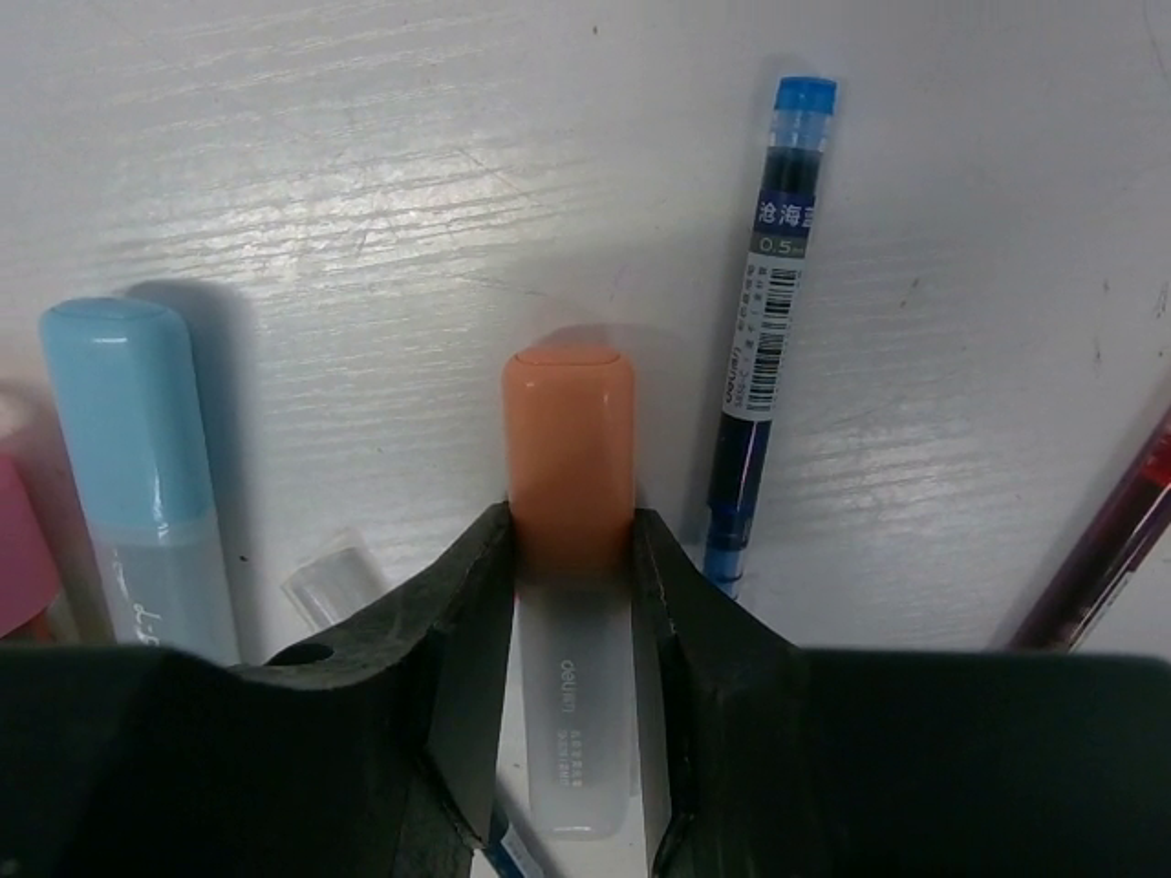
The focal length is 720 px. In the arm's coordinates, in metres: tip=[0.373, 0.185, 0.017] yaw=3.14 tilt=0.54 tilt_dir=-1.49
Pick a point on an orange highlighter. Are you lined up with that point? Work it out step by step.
Orange highlighter: pixel (569, 458)
Going straight down, the gripper lands at: (573, 525)
Offset right in the image ≈ 0.001 m
Offset up in the image ≈ 0.020 m
Image right, in the arm's axes = (cos(yaw), sin(yaw)) = (cos(3.14), sin(3.14)) = (-1.000, 0.002)
Image up, in the arm's axes = (-sin(yaw), cos(yaw)) = (-0.002, -1.000)
Move = offset right × image right + offset up × image up = 0.001 × (-1.000, 0.002) + 0.020 × (-0.002, -1.000) = (-0.001, -0.020) m
New position = tip + move = (0.373, 0.185) + (-0.001, -0.020) = (0.372, 0.165) m
Distance to move = √((-0.001)² + (-0.020)²) = 0.02002 m
Lined up (within 0.02 m)? 0.02002 ≥ 0.02, so no
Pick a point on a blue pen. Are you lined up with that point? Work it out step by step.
Blue pen: pixel (769, 275)
Going straight down, the gripper lands at: (573, 525)
Offset right in the image ≈ 0.036 m
Offset up in the image ≈ 0.051 m
Image right, in the arm's axes = (cos(yaw), sin(yaw)) = (cos(3.14), sin(3.14)) = (-1.000, 0.002)
Image up, in the arm's axes = (-sin(yaw), cos(yaw)) = (-0.002, -1.000)
Move = offset right × image right + offset up × image up = 0.036 × (-1.000, 0.002) + 0.051 × (-0.002, -1.000) = (-0.036, -0.051) m
New position = tip + move = (0.373, 0.185) + (-0.036, -0.051) = (0.337, 0.134) m
Distance to move = √((-0.036)² + (-0.051)²) = 0.062 m
Lined up (within 0.02 m)? 0.062 ≥ 0.02, so no
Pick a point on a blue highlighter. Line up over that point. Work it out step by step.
Blue highlighter: pixel (138, 476)
Going straight down, the gripper lands at: (573, 525)
Offset right in the image ≈ -0.080 m
Offset up in the image ≈ 0.016 m
Image right, in the arm's axes = (cos(yaw), sin(yaw)) = (cos(3.14), sin(3.14)) = (-1.000, 0.002)
Image up, in the arm's axes = (-sin(yaw), cos(yaw)) = (-0.002, -1.000)
Move = offset right × image right + offset up × image up = -0.080 × (-1.000, 0.002) + 0.016 × (-0.002, -1.000) = (0.080, -0.016) m
New position = tip + move = (0.373, 0.185) + (0.080, -0.016) = (0.453, 0.169) m
Distance to move = √(0.080² + (-0.016)²) = 0.082 m
Lined up before moving (within 0.02 m)? 0.082 ≥ 0.02, so no
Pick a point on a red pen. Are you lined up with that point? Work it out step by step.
Red pen: pixel (1098, 567)
Going straight down, the gripper lands at: (573, 525)
Offset right in the image ≈ 0.107 m
Offset up in the image ≈ -0.007 m
Image right, in the arm's axes = (cos(yaw), sin(yaw)) = (cos(3.14), sin(3.14)) = (-1.000, 0.002)
Image up, in the arm's axes = (-sin(yaw), cos(yaw)) = (-0.002, -1.000)
Move = offset right × image right + offset up × image up = 0.107 × (-1.000, 0.002) + (-0.007) × (-0.002, -1.000) = (-0.107, 0.007) m
New position = tip + move = (0.373, 0.185) + (-0.107, 0.007) = (0.266, 0.192) m
Distance to move = √((-0.107)² + 0.007²) = 0.107 m
Lined up (within 0.02 m)? 0.107 ≥ 0.02, so no
